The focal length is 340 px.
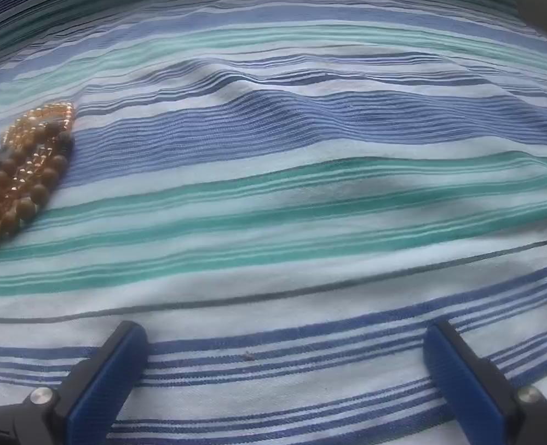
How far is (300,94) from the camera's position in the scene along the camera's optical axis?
0.195m

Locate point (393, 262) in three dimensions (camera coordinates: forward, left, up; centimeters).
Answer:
(12.6, -4.7, -1.6)

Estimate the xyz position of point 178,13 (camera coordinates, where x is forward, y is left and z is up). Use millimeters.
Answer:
(320, 110, 238)

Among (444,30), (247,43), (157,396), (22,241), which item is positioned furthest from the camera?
(444,30)

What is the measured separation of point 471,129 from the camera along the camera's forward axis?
178 mm

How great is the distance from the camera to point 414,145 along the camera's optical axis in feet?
0.546

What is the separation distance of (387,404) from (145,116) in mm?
199

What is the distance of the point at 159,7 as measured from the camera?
340mm

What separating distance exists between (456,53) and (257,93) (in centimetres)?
20.6

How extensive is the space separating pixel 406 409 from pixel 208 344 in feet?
0.233

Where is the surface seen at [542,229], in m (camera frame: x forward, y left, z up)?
(0.131, -0.137, -0.004)

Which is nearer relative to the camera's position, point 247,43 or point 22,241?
point 22,241

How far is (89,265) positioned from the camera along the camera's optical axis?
0.130 metres

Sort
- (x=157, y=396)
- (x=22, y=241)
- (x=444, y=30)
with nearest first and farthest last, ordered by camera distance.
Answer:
(x=157, y=396)
(x=22, y=241)
(x=444, y=30)

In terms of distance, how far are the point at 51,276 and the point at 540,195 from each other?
25.2 cm

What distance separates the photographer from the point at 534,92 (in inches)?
8.66

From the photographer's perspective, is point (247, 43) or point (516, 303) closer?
point (516, 303)

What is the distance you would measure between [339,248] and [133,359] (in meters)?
0.087

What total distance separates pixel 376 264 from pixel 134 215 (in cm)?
10.8

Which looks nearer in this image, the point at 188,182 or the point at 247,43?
the point at 188,182

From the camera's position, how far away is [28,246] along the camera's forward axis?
0.448 feet

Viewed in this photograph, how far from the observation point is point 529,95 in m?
0.216

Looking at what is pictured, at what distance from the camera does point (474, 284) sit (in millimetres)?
118
